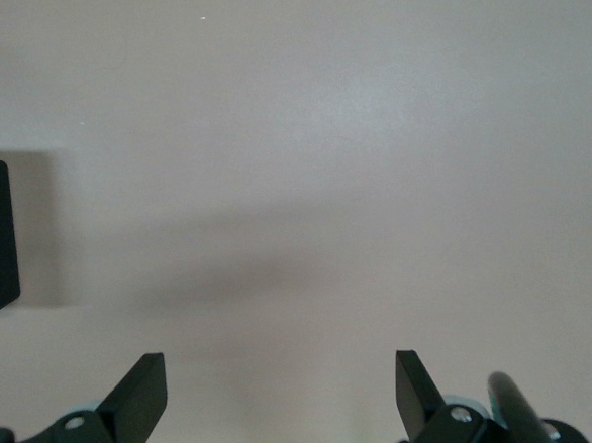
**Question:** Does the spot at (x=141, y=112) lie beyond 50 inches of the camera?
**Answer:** no

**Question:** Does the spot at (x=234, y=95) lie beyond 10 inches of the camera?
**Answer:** yes

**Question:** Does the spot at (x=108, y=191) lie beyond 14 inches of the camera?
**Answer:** yes

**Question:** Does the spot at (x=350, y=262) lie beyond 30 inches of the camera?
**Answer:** no

